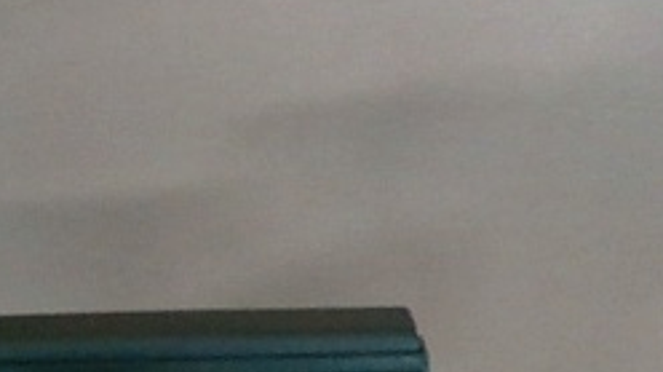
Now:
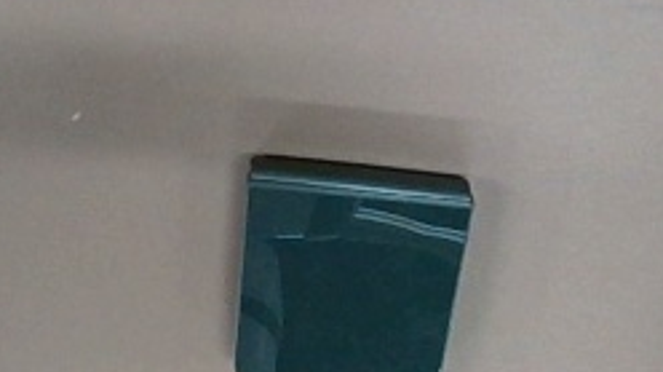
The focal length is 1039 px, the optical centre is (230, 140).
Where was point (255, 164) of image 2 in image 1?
out of view
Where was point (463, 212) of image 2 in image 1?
out of view
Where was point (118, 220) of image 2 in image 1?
out of view
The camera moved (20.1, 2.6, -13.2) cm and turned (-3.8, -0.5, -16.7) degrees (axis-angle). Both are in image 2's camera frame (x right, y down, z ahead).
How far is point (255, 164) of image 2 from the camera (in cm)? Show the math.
Same point in image 1: out of view, so can't triangulate
Estimated depth ~ 33.6 cm
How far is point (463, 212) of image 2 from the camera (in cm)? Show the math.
Same point in image 1: out of view, so can't triangulate
Estimated depth ~ 32.4 cm
